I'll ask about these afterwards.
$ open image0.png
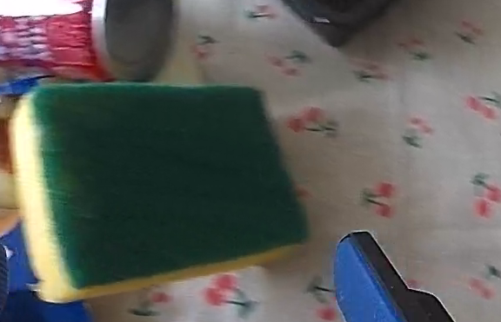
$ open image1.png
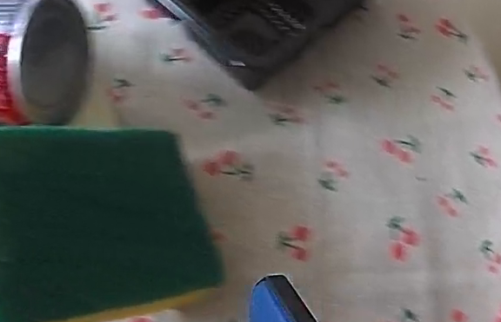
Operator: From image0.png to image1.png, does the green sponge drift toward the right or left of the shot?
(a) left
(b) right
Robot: (a)
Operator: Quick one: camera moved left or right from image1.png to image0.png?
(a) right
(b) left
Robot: (b)
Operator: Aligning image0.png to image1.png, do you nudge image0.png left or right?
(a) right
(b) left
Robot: (b)
